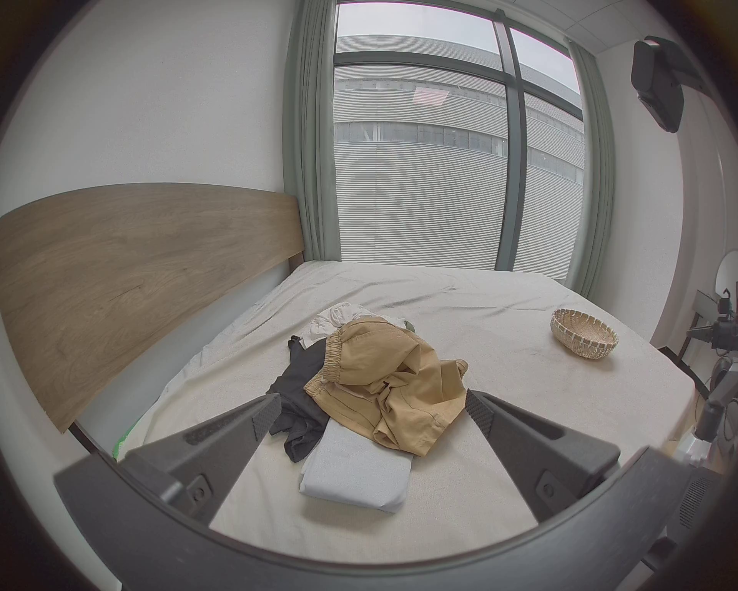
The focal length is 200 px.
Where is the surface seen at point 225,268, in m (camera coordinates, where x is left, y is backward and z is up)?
(0.511, -0.614, 0.097)

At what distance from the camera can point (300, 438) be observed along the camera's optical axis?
0.880 feet

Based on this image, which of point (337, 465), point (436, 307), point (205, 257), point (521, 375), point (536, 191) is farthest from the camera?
point (536, 191)

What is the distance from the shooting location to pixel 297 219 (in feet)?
4.15

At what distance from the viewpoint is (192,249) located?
469 mm

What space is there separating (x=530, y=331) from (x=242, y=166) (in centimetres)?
138.7

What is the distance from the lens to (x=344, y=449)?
0.26m

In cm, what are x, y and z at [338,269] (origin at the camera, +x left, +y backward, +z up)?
(18.5, -122.2, 16.6)

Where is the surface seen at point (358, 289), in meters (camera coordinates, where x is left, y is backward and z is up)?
(0.046, -0.936, 0.032)

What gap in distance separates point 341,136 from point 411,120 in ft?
1.71

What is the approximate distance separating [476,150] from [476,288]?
110.9 centimetres

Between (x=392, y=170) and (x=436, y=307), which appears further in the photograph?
(x=392, y=170)

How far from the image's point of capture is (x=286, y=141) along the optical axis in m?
1.07

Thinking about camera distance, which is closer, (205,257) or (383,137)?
(205,257)

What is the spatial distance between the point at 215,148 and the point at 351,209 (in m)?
0.98

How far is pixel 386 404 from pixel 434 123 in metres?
1.73

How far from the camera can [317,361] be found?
1.389ft

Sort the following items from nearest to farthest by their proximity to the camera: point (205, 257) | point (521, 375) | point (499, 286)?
point (521, 375), point (205, 257), point (499, 286)

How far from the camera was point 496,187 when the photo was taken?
128.6cm

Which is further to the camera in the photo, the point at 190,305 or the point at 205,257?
the point at 205,257

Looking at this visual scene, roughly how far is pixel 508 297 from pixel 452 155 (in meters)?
1.10

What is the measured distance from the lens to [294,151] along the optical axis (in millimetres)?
1100

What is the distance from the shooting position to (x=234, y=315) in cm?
70.3
